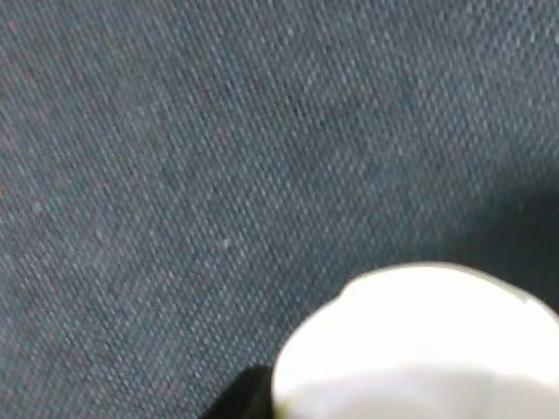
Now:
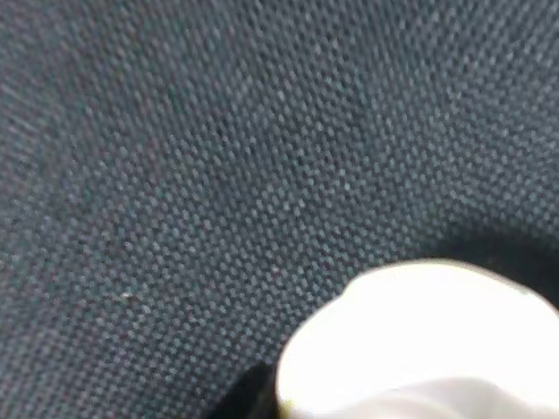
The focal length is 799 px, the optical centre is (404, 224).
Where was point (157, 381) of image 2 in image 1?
[254, 310]
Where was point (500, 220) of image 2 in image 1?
[527, 174]
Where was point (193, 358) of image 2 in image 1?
[281, 292]
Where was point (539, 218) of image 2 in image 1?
out of view
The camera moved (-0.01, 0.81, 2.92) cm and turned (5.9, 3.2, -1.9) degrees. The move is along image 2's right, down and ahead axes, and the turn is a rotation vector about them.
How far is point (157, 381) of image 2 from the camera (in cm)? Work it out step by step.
In image 1: (254, 310)
Lens distortion: small
Corrected for the turn = (254, 310) rotated by (-5.9, -3.2, 1.9) degrees = (200, 390)
Shift in x = 200 - 157 = 43 px
Pixels from centre = 200 - 404 = -204 px
Depth = (focal length * move right - pixels from centre * move ahead) / shift = (799 * (-0.01) - (-204) * 2.92) / 43 = (-7.99 - (-595.68)) / 43 = 587.69 / 43 = 13.7 cm
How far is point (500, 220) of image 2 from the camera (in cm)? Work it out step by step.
In image 1: (527, 174)
Lens distortion: small
Corrected for the turn = (527, 174) rotated by (-5.9, -3.2, 1.9) degrees = (482, 260)
Shift in y = 260 - 220 = 40 px
Pixels from centre = 260 - 224 = 36 px
Depth = (focal length * move down - pixels from centre * move ahead) / shift = (799 * 0.81 - 36 * 2.92) / 40 = (647.19 - 105.12) / 40 = 542.07 / 40 = 13.6 cm
